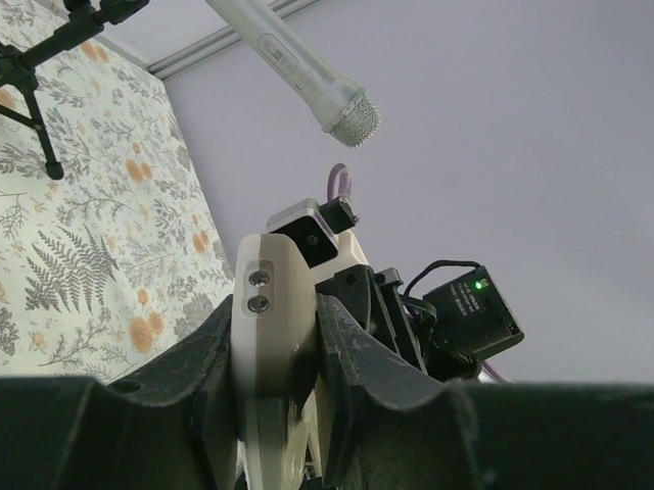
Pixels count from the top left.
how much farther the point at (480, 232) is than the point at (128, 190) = 23.4 cm
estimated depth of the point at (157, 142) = 76.5 cm
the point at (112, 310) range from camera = 48.7 cm
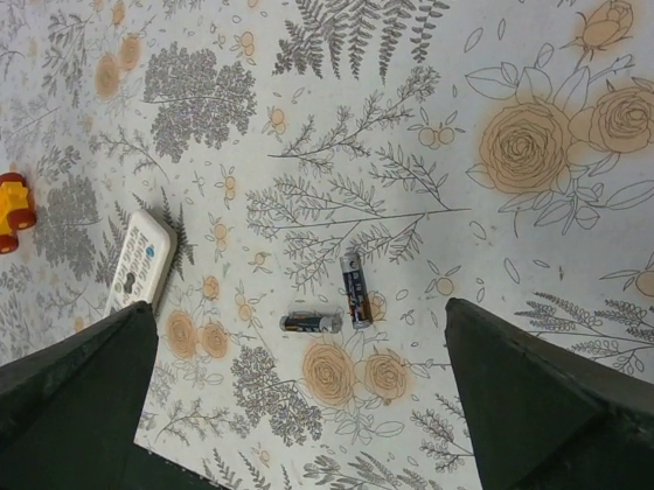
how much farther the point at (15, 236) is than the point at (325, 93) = 28.8 cm
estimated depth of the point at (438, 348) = 26.6 cm
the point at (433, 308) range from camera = 26.6 cm
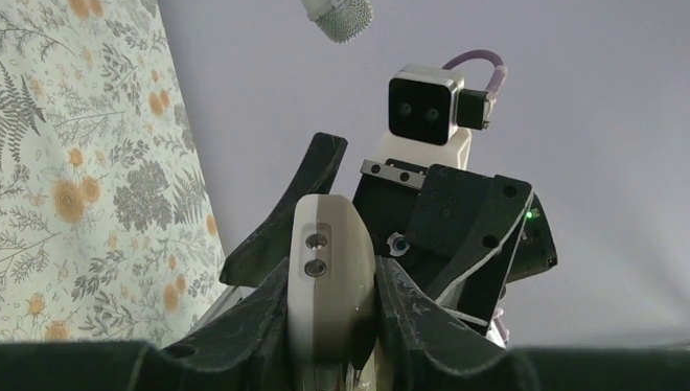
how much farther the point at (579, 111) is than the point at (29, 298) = 39.5 cm
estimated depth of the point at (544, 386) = 3.2 cm
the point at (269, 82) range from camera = 83.7 cm
